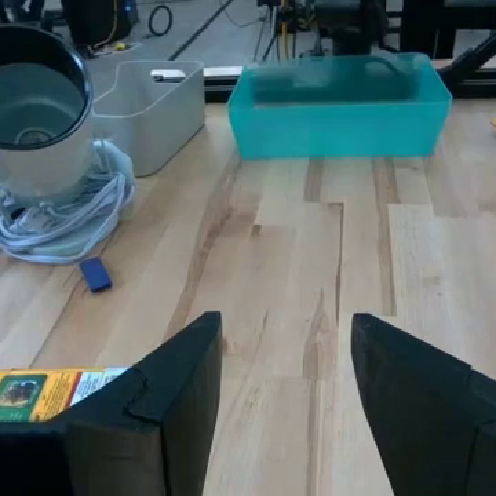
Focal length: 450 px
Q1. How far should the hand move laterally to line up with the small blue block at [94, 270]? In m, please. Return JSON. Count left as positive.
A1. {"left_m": 0.148}

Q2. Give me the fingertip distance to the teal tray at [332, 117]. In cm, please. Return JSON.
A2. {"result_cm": 44.9}

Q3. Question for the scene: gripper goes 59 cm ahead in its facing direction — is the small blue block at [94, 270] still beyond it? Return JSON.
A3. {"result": false}

